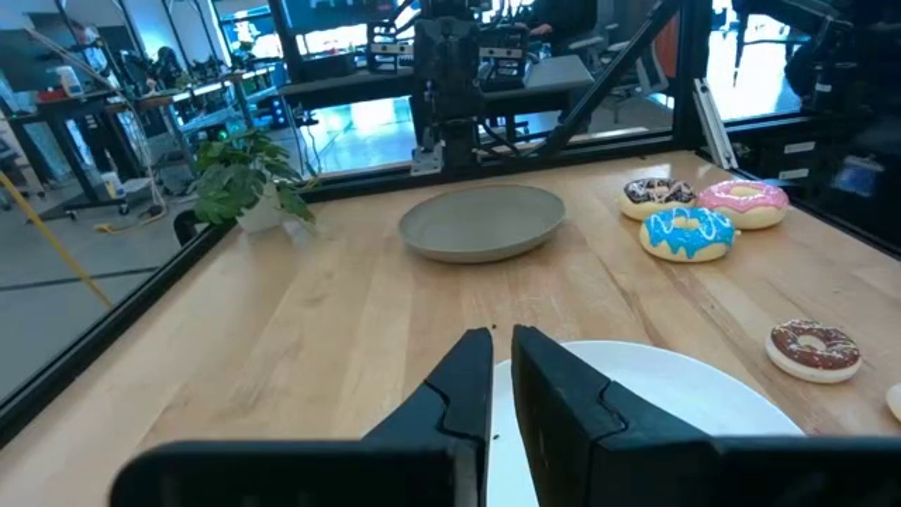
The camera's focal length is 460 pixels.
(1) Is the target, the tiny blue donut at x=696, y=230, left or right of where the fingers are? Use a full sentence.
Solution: With respect to the fingers, the tiny blue donut at x=696, y=230 is located on the right.
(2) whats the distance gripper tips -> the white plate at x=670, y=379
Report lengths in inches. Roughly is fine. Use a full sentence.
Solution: The white plate at x=670, y=379 is located 9 inches from the end effector's fingertips.
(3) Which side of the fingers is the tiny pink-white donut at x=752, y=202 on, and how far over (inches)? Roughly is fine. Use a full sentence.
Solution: The horizontal offset in the image from the tool tip to the tiny pink-white donut at x=752, y=202 is 11 inches to the right.
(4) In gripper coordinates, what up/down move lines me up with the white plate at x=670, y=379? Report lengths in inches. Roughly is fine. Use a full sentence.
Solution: For the arm to point straight at the white plate at x=670, y=379, its up/down shift in the gripper's frame is 4 inches down.
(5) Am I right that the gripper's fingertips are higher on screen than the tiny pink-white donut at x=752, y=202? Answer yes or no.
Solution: No.
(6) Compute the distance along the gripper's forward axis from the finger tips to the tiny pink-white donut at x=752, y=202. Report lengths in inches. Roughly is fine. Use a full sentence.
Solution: Along the tool axis, the tiny pink-white donut at x=752, y=202 sits beyond the tool tip by 13 inches.
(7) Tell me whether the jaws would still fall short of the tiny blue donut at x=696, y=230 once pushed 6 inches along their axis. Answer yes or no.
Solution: yes
